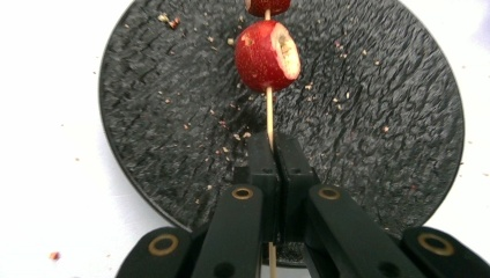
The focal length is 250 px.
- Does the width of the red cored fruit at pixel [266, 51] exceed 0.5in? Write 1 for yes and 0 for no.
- 1
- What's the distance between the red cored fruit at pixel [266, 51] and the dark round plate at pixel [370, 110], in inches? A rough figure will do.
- about 4in
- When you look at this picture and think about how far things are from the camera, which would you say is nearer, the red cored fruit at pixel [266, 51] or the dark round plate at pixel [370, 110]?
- the red cored fruit
